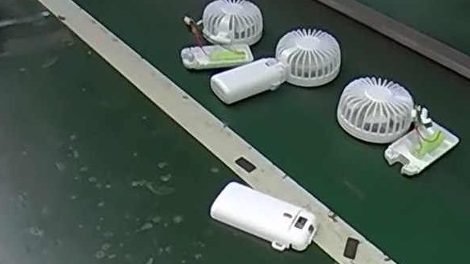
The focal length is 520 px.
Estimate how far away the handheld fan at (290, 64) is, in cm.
68.4
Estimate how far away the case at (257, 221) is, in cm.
47.5
